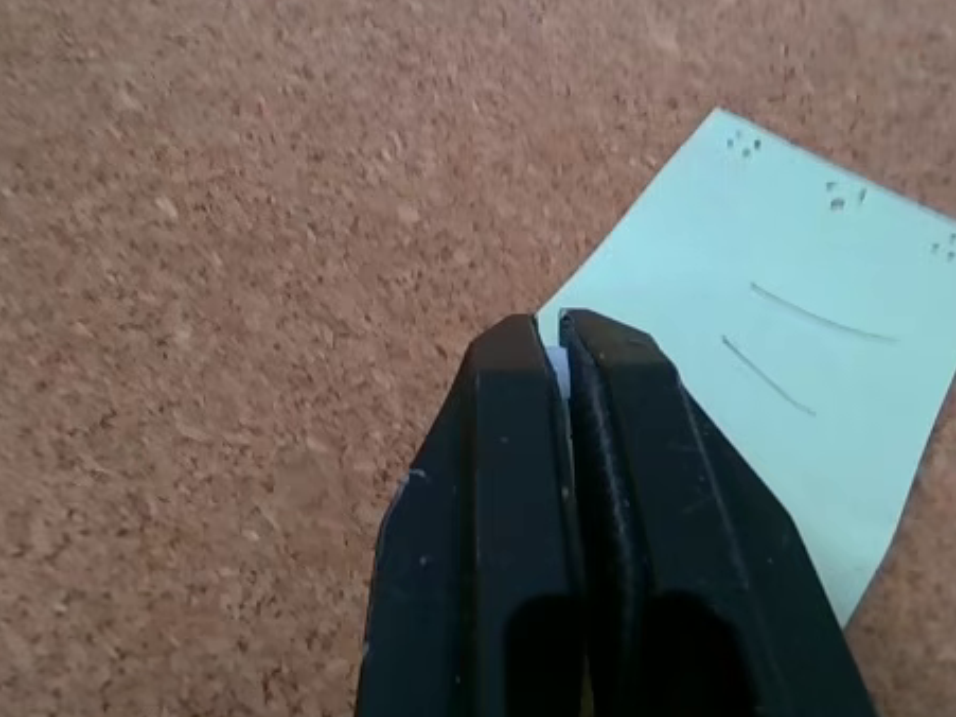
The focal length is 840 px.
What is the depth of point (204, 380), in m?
0.108
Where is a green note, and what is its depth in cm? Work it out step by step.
Position in the image: (815, 355)
Edges: (643, 194), (927, 440)
Apparent size = √((927 − 643)² + (440 − 194)²) = 376 px
Real size ≈ 5.3 cm
Distance from the camera = focal length × real size / apparent size = 840 × 5.3 / 376 = 11.8 cm
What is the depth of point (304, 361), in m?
0.111
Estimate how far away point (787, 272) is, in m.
0.125
